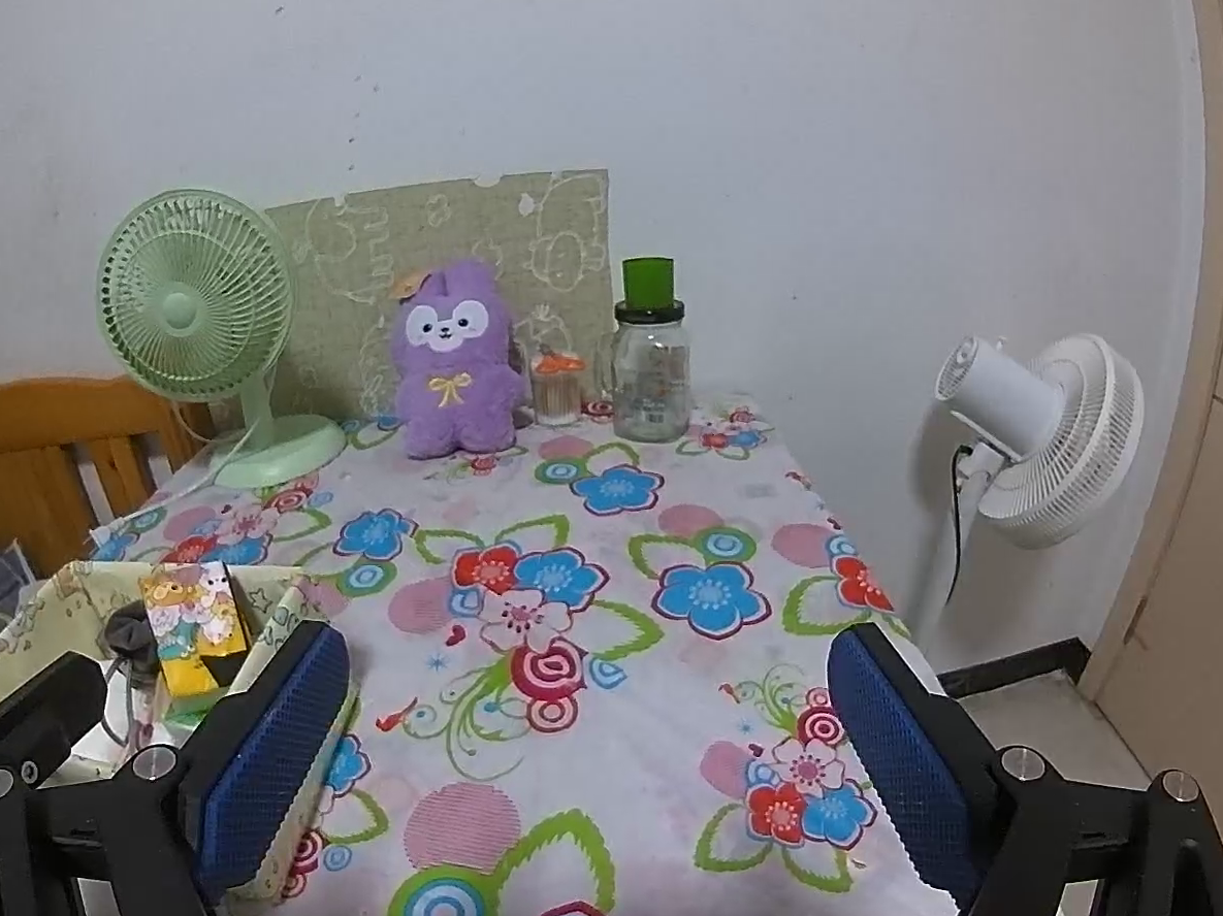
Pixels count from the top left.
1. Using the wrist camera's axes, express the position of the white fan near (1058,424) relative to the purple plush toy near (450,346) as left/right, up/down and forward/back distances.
0.716 m to the right, 0.079 m down, 0.046 m back.
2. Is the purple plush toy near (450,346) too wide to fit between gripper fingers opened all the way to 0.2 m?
No.
